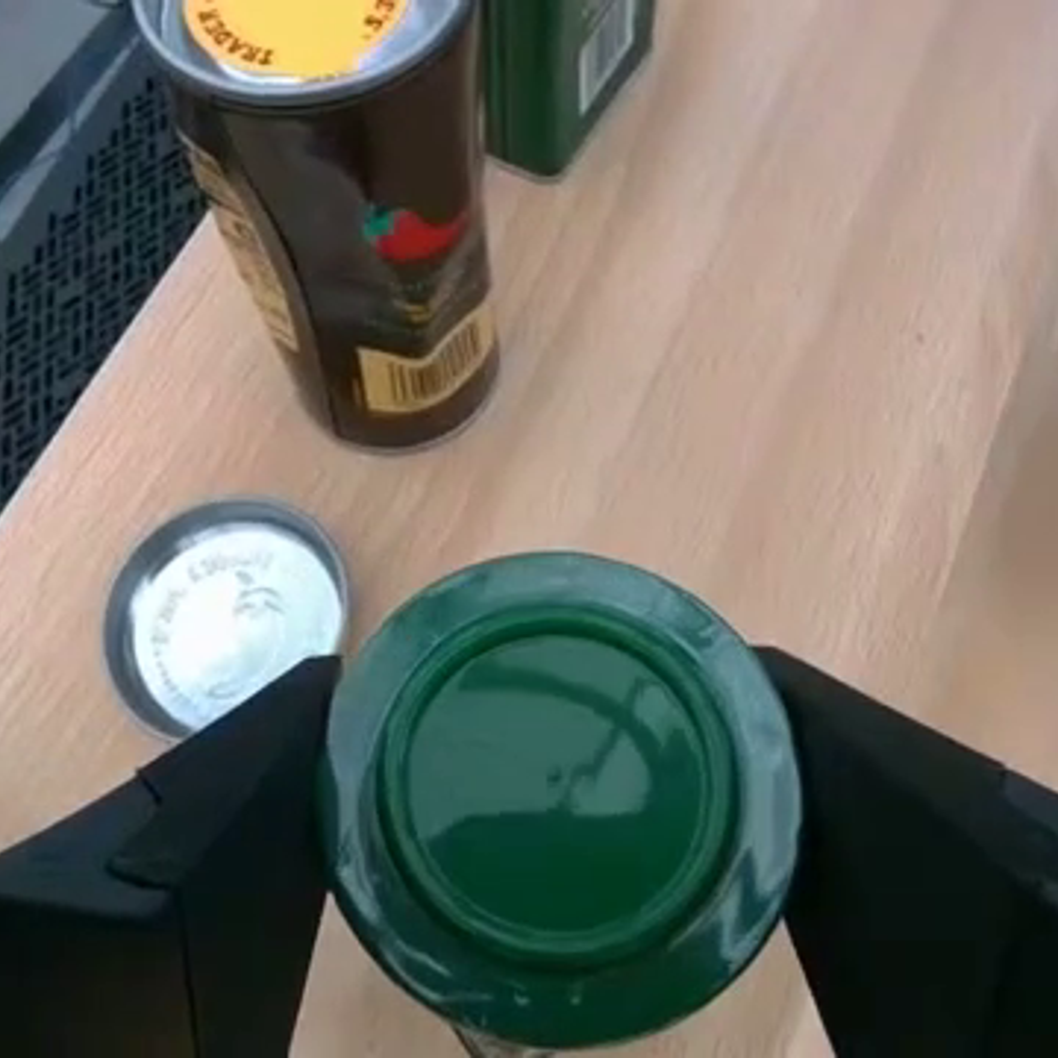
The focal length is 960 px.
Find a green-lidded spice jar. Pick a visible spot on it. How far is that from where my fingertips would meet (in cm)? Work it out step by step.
Where the fingertips would meet: at (548, 705), depth ≈ 11.0 cm
Green-lidded spice jar: at (559, 789), depth ≈ 8.4 cm
Ahead = object depth − fingertip depth = 8.4 − 11.0 = -2.6 cm
Right of the fingertips ≈ -0.1 cm
Down from the fingertips ≈ 0.3 cm
Distance = √(ahead² + right² + down²) = √((-2.6)² + (-0.1)² + 0.3²) = 2.6 cm
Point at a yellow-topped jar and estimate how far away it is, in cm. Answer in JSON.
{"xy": [330, 207], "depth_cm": 14.1}
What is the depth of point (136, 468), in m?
0.218
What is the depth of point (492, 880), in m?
0.081
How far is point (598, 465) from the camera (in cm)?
21.3
